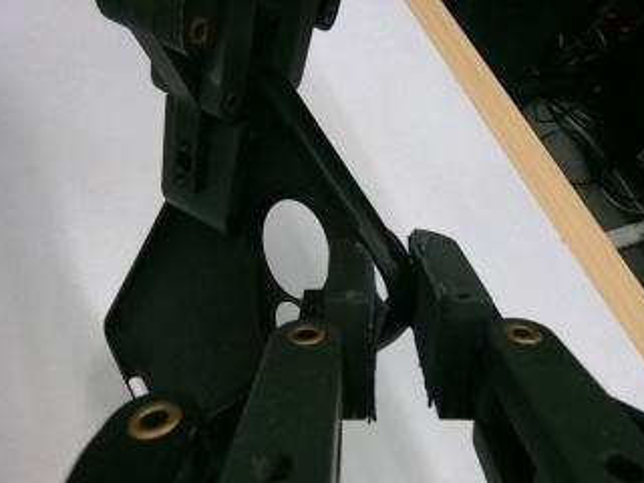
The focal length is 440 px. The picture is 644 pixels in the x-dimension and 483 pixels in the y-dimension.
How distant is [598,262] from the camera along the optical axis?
1.359 feet

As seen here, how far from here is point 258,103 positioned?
10.0 centimetres

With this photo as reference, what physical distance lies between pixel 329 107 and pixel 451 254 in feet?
0.997

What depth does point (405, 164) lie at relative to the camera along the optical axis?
1.204 feet

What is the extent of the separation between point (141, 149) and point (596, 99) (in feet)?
6.529

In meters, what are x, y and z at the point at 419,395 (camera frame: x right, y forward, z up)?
(0.061, 0.270, -0.096)

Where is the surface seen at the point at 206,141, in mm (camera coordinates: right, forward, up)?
(-30, 117, 26)

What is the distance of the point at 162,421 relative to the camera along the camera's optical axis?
6.0 cm

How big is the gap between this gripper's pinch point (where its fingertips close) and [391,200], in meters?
0.236

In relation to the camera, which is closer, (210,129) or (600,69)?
(210,129)

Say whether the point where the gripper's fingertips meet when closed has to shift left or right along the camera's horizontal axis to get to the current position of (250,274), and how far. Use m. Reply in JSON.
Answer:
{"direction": "left", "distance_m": 0.036}

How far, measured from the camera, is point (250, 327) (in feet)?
0.419

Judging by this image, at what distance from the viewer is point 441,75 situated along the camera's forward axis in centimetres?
44.6

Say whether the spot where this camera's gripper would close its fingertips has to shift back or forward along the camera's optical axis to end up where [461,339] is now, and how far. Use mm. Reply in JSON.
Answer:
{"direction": "back", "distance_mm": 37}

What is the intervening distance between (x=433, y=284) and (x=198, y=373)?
0.379 feet

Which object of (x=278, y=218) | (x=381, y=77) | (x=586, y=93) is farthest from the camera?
(x=586, y=93)

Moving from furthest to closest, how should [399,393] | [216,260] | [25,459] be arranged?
1. [399,393]
2. [25,459]
3. [216,260]

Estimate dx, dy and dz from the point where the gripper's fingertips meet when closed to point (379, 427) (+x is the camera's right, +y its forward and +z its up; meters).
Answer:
(0.017, 0.141, -0.102)

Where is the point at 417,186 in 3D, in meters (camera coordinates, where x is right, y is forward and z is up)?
(0.080, 0.358, 0.046)

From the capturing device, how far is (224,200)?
104 millimetres

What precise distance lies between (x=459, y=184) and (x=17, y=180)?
1.035ft

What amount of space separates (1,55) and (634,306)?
550 millimetres

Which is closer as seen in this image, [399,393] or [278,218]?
[399,393]

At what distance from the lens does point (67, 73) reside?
0.303 metres

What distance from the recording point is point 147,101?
313 mm

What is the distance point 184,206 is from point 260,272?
0.086ft

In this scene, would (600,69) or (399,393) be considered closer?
(399,393)
